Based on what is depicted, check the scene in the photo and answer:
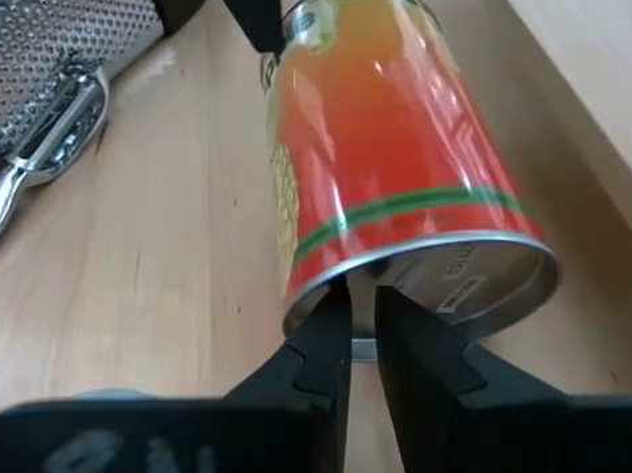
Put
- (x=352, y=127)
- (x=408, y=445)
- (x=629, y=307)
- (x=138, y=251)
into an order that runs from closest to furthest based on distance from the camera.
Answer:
(x=408, y=445)
(x=352, y=127)
(x=629, y=307)
(x=138, y=251)

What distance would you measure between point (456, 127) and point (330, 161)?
1.24 inches

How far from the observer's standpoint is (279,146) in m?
0.122

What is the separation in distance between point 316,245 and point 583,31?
0.126 meters

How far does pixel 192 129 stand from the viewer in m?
0.208

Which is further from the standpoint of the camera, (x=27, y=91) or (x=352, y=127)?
(x=27, y=91)

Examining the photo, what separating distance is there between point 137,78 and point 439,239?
0.207 m

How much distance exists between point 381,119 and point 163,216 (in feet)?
0.361

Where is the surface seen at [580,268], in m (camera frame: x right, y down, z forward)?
(0.091, 0.011, 0.148)

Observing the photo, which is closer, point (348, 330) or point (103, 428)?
point (103, 428)

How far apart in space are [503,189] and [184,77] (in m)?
0.188

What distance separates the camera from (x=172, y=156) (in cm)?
19.9

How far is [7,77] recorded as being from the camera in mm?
179

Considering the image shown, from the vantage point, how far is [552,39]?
0.478ft

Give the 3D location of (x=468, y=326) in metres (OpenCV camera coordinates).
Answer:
(0.044, 0.026, 0.126)

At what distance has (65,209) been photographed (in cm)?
18.6

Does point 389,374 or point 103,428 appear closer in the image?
point 103,428

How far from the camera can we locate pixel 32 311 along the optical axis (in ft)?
0.524

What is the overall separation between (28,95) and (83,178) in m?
0.041

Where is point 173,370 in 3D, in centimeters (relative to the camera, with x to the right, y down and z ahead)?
(-4.6, 4.3, 14.2)

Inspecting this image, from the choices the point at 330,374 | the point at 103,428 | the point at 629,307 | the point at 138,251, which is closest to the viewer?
the point at 103,428

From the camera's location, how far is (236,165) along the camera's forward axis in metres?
0.192

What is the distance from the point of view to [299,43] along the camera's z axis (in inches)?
5.01
